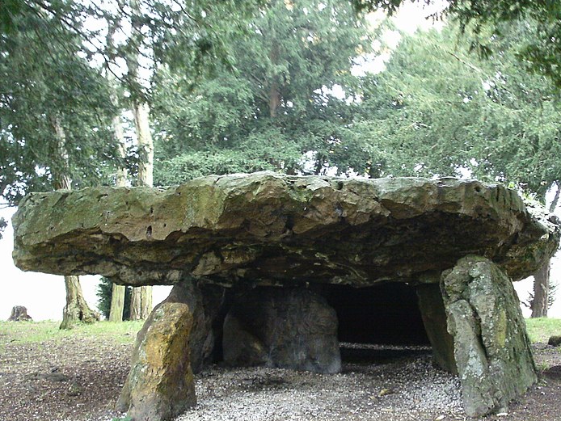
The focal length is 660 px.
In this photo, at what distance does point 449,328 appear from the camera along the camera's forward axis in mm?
6290

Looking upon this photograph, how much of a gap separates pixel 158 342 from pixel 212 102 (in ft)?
45.5

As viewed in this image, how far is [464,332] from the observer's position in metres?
6.10

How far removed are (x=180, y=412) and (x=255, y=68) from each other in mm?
15382

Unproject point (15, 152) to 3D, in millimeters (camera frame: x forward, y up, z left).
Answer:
(11069, 973, 4419)

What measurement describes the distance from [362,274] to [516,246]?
172cm

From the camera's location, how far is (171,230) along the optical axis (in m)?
6.21

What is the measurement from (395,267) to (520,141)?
9704 mm

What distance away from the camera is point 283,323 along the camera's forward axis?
27.3ft

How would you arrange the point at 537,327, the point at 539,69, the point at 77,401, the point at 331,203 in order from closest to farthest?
the point at 331,203 → the point at 77,401 → the point at 539,69 → the point at 537,327

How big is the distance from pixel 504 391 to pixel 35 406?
15.0 feet

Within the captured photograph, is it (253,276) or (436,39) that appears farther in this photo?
(436,39)

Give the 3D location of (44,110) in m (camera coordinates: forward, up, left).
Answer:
(10.34, 1.57, 3.68)

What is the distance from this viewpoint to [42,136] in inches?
418

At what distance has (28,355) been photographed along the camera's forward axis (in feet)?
34.5

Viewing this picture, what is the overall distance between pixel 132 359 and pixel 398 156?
1278 centimetres

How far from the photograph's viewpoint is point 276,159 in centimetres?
1855

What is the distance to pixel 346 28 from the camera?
19980 mm

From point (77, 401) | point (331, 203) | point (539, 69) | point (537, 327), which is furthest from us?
point (537, 327)

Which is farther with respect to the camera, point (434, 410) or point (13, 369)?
point (13, 369)

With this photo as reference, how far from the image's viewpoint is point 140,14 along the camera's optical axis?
32.5 feet

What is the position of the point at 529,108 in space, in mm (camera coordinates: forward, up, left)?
(15268, 2393, -5860)

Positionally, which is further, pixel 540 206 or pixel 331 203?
pixel 540 206
